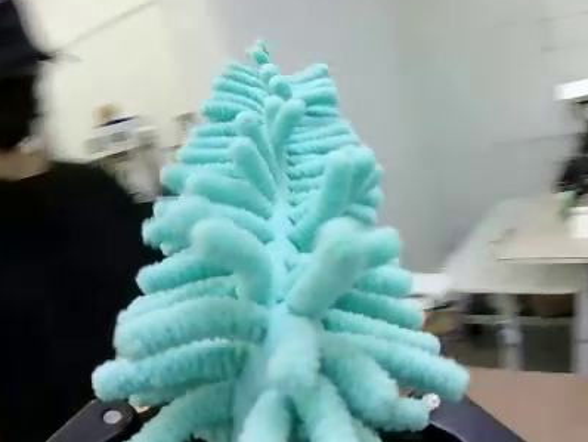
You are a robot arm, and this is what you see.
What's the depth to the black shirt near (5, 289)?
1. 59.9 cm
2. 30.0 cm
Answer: 1
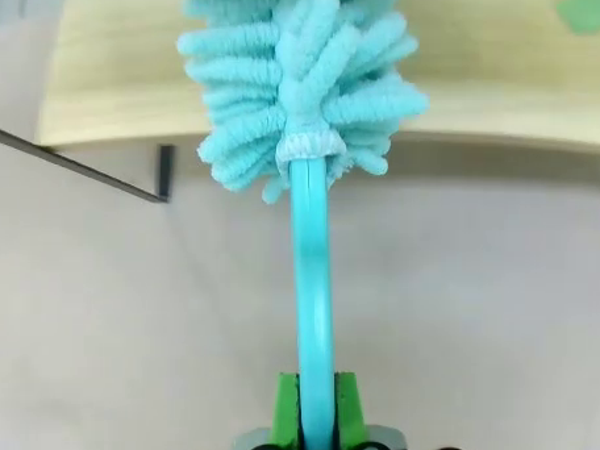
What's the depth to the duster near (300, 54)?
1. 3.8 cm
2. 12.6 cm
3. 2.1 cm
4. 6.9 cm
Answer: 2
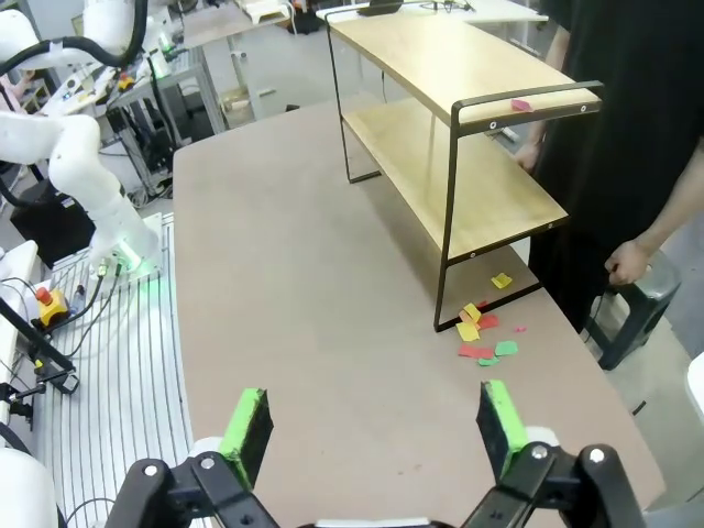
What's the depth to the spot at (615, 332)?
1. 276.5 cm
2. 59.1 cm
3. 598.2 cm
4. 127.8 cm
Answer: 4
